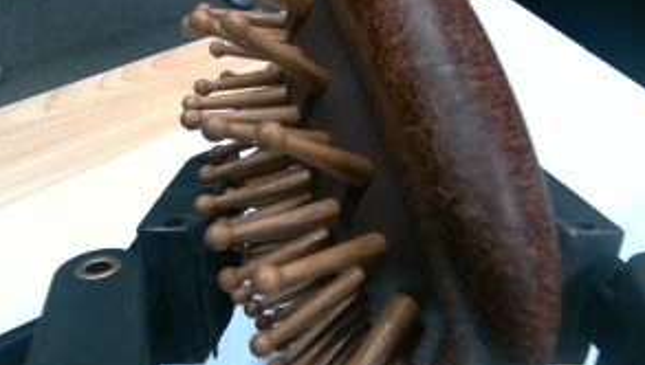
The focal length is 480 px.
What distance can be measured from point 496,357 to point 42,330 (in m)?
0.060

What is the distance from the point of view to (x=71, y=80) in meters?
1.235

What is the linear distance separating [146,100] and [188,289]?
12.66 inches

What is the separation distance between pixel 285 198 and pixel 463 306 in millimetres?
42

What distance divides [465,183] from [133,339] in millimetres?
47

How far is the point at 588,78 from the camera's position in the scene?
48.7cm

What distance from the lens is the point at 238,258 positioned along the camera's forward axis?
0.299ft

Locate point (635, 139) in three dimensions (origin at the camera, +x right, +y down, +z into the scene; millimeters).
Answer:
(288, -39, 439)

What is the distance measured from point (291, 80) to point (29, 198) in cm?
25.6

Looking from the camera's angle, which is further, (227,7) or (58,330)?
(227,7)

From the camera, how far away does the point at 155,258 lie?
0.270 ft

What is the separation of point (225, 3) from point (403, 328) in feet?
5.369

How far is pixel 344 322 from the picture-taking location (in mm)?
85

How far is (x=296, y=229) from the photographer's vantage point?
87 millimetres

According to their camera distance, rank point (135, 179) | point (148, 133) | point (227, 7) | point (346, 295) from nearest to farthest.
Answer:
point (346, 295) < point (135, 179) < point (148, 133) < point (227, 7)

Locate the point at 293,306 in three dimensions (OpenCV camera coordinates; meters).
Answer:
(-0.005, 0.022, 0.084)

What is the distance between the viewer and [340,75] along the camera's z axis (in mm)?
82

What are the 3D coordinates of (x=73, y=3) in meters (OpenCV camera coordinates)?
(-0.731, -0.526, 1.422)

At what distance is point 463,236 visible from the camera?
6.2 centimetres

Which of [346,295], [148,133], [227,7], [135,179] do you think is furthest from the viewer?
[227,7]

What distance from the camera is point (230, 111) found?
97 mm

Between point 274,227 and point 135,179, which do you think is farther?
point 135,179
